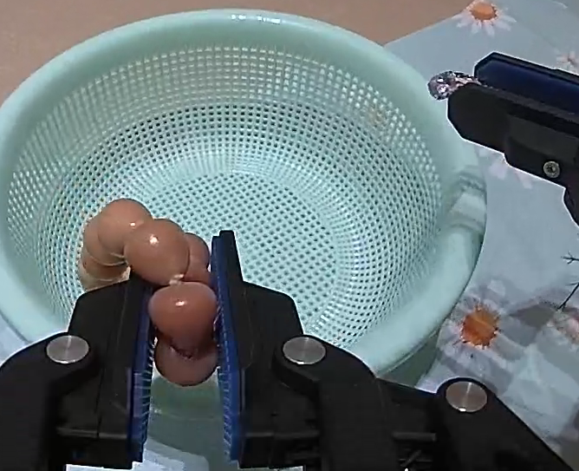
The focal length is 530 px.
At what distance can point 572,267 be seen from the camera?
279mm

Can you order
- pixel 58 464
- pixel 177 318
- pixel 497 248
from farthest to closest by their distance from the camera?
pixel 497 248
pixel 177 318
pixel 58 464

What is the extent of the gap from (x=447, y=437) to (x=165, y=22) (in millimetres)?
249

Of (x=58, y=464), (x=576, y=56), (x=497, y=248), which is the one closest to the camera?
(x=58, y=464)

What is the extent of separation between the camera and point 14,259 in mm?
175

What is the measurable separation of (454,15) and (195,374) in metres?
0.413

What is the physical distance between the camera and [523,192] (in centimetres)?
30.6

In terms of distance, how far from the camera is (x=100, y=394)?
7.2cm

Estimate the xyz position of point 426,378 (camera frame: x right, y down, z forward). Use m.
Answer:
(0.066, 0.069, 0.242)

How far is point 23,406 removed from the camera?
62 millimetres

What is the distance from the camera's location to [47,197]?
0.235m

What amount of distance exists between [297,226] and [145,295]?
7.29 inches

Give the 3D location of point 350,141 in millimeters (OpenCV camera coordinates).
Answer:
(33, -49, 284)

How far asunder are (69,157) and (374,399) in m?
0.224

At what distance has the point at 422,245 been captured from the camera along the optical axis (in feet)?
0.745

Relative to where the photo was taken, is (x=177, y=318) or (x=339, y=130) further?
(x=339, y=130)

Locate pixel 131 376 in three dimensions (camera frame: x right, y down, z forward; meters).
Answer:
(-0.022, 0.022, 0.076)

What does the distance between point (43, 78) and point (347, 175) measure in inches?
6.56

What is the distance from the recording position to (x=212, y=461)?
0.208 m

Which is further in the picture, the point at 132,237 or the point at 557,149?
the point at 557,149

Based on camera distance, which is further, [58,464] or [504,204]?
[504,204]

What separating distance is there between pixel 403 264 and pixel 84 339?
0.181m

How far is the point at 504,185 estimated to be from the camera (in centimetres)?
30.7
